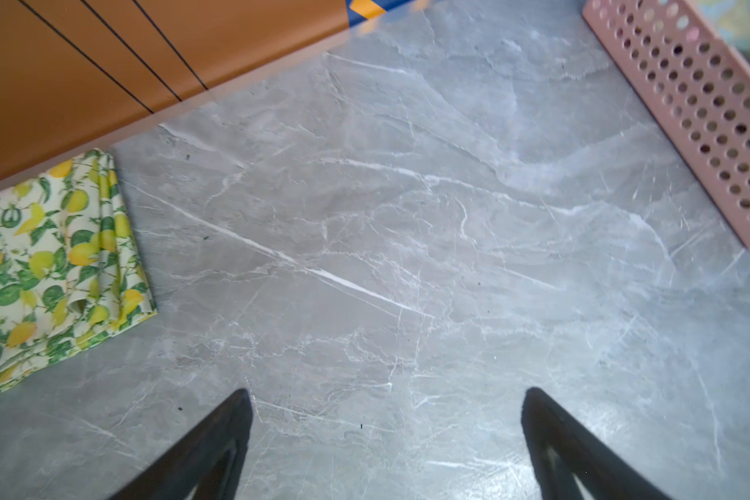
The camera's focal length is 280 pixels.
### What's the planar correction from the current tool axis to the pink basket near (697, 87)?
right: 29.3 centimeters, up: 9.4 centimeters

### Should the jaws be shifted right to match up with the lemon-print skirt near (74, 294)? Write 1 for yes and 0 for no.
0

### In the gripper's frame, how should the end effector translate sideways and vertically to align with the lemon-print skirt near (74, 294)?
left: 26.6 centimeters, down: 5.5 centimeters

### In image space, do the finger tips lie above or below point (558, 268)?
below

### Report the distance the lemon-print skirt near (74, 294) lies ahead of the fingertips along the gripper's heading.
around 13.8 centimeters

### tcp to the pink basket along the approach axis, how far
around 23.2 centimeters

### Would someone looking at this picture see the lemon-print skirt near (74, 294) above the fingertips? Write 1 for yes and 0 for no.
1

